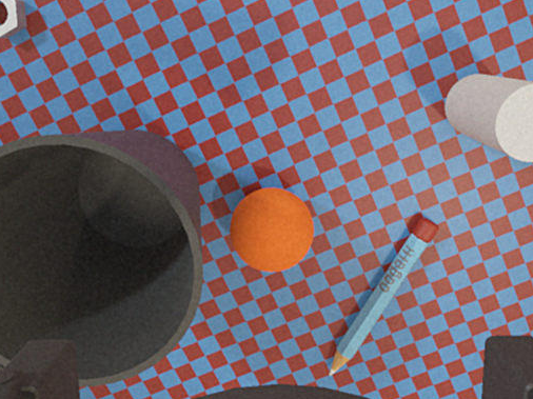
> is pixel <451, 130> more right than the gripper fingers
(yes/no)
yes
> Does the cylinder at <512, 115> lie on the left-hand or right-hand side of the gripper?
right
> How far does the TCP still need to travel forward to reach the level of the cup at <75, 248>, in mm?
roughly 133 mm
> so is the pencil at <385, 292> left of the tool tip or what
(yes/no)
no
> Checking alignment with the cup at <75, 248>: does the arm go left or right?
left
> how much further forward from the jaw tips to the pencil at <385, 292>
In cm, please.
roughly 15.3 cm
